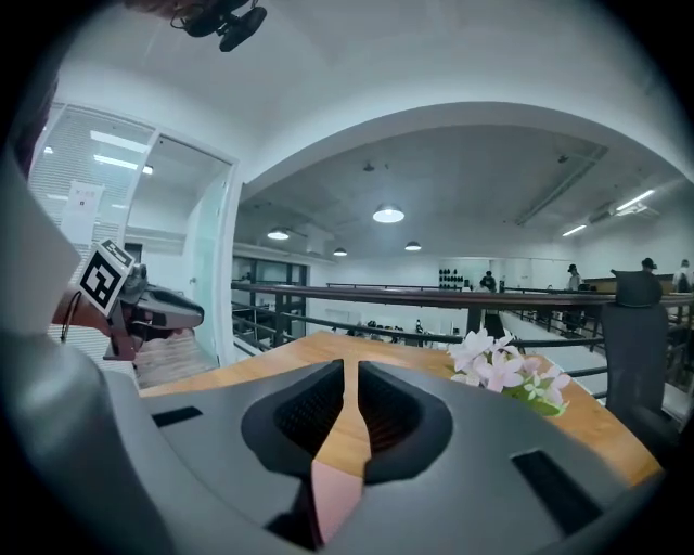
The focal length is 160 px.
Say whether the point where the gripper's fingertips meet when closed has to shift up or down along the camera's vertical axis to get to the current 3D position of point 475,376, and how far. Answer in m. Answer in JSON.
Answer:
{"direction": "down", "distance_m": 0.092}

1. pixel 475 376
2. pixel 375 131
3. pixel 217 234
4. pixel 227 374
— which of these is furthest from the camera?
pixel 217 234

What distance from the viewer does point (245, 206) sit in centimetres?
416.8

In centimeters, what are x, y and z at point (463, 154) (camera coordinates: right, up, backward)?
(213.3, 241.1, -229.6)

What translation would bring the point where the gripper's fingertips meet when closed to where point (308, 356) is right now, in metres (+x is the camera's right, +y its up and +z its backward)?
(-0.142, -0.207, -0.419)

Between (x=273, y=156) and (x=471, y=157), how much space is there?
346.8 cm

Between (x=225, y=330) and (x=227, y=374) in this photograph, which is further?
(x=225, y=330)

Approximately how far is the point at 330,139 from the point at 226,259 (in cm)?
156.1

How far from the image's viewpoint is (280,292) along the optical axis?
1250 mm

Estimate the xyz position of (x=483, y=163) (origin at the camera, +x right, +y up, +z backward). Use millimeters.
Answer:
(2679, 2401, -2365)

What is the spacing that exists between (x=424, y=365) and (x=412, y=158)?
3.57 metres

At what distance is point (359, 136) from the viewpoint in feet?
3.43

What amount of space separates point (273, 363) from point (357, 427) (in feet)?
1.07

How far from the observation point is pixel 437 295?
2.337 feet

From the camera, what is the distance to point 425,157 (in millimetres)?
2580

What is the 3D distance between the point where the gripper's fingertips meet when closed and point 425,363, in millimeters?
501

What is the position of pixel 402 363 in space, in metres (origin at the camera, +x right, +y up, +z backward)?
(0.167, -0.272, -0.489)

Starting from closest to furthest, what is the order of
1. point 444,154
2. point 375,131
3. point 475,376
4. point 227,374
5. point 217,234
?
1. point 475,376
2. point 227,374
3. point 375,131
4. point 217,234
5. point 444,154

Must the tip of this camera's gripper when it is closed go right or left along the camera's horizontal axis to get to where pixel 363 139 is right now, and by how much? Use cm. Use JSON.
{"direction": "right", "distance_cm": 10.4}

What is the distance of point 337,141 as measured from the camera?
1111mm

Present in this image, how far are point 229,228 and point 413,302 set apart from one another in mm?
1930

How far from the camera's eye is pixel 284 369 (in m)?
0.43

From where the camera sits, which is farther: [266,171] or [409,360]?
[266,171]

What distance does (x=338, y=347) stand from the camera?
61.6 centimetres

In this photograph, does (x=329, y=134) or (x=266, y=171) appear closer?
(x=329, y=134)

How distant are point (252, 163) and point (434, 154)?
3.08 meters

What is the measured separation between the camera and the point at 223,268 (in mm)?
1494
